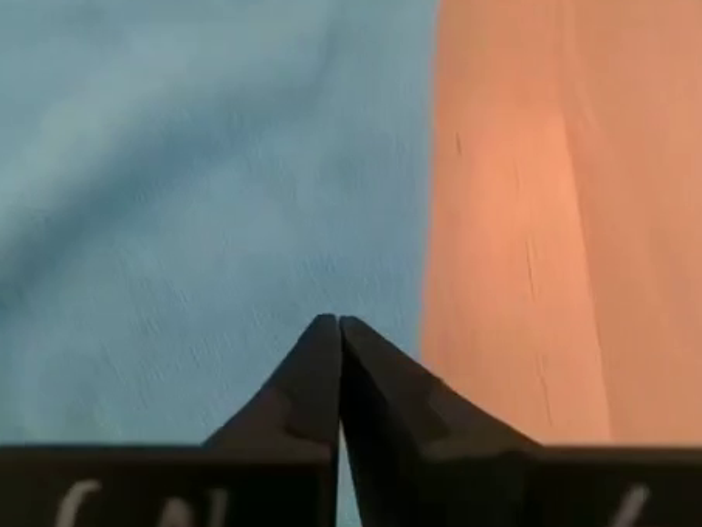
Which one's nearer, point (268, 420) or point (141, 16)? Answer: The closer one is point (268, 420).
Say the depth of point (166, 357). Roughly is fine. Answer: Roughly 6 in.
Compare the depth of point (174, 391) and point (682, 55). Which is farther? Answer: Point (682, 55), it's more distant.
From this vantage point, how far off is point (561, 428)? Roughly is fine. Answer: Roughly 6 in.
How far off is point (608, 388) from whoever took this picture? Roughly is fine. Answer: About 6 in.
